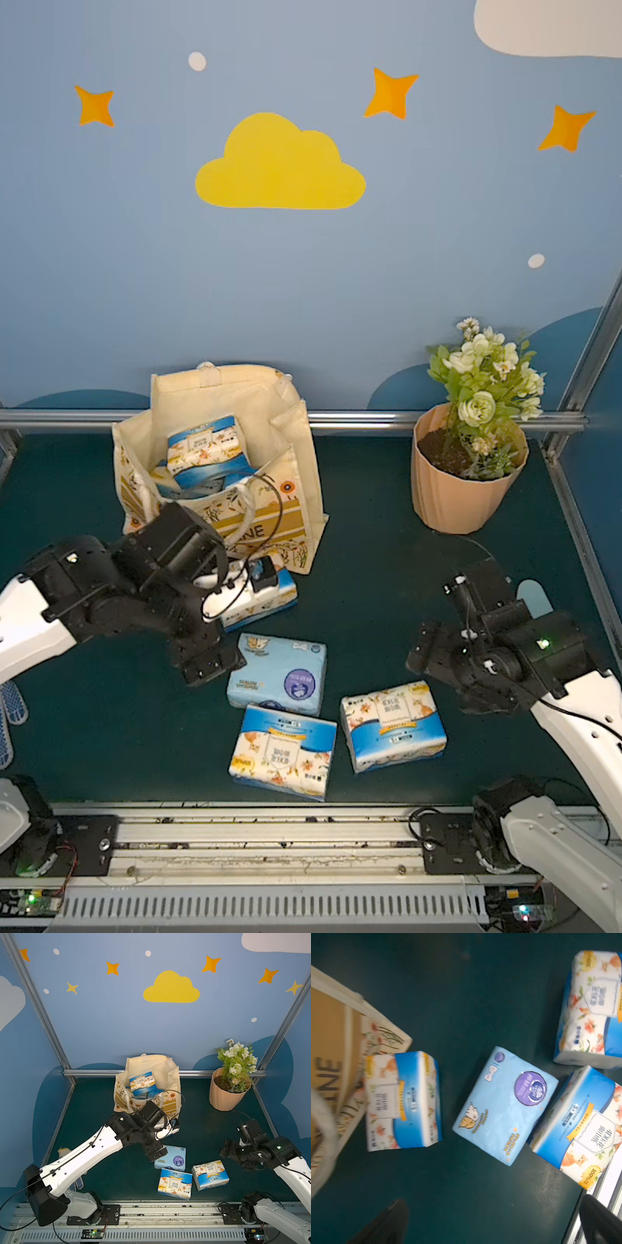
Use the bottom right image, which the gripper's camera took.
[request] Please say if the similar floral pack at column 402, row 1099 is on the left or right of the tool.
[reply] Left.
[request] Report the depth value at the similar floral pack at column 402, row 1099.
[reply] About 24.0 centimeters.
